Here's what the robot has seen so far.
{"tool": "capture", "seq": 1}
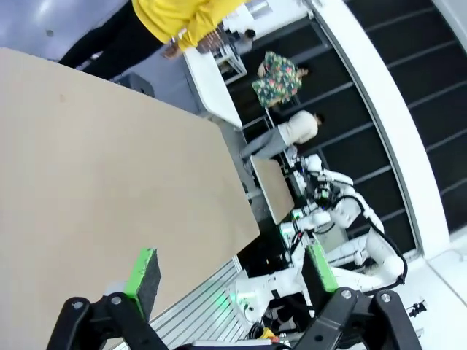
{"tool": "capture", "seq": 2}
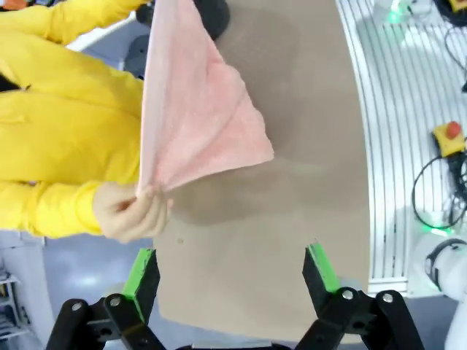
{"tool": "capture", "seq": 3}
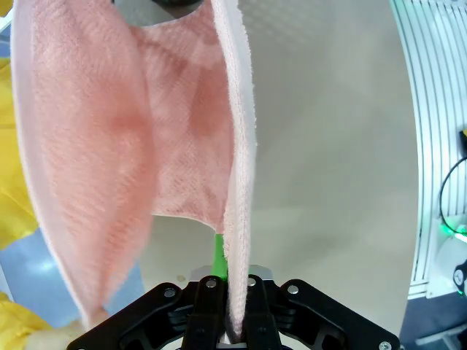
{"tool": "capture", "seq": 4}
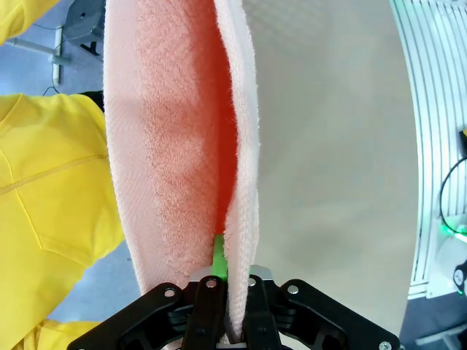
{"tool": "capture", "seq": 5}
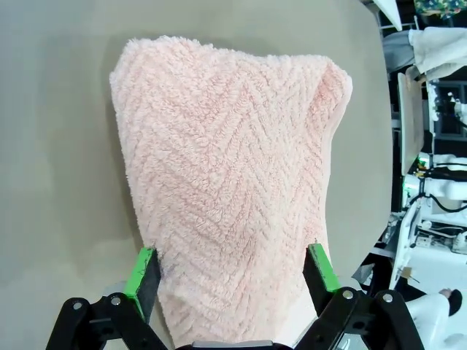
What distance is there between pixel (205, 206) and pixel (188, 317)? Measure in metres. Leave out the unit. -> 0.08
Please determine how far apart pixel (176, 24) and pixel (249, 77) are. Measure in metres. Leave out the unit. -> 0.09
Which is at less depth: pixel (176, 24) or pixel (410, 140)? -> pixel (176, 24)
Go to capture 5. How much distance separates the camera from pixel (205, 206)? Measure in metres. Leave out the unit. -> 0.14
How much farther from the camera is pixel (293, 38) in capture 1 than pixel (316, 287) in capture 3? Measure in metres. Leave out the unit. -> 3.41
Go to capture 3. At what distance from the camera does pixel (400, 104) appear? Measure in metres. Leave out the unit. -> 0.41
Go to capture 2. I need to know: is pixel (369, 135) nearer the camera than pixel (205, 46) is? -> no
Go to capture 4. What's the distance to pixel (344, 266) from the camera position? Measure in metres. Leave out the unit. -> 0.47
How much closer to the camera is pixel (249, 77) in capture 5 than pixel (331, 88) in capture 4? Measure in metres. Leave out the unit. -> 0.29
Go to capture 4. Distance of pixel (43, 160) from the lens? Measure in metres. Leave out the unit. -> 0.35
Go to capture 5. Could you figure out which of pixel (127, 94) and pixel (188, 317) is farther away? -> pixel (188, 317)
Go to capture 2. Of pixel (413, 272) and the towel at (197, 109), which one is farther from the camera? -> pixel (413, 272)
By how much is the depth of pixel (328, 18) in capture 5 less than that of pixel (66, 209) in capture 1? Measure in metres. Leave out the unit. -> 0.05
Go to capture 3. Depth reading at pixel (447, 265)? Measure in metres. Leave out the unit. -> 0.53
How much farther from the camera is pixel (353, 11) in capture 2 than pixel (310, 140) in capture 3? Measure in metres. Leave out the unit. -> 0.24
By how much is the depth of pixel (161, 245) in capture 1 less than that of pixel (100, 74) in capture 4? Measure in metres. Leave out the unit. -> 0.88
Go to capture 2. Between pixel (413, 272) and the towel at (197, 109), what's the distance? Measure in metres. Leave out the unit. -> 0.70
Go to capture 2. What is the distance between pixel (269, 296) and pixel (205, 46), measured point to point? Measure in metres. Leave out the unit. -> 0.59
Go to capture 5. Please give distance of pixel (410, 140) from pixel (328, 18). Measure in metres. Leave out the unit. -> 1.41
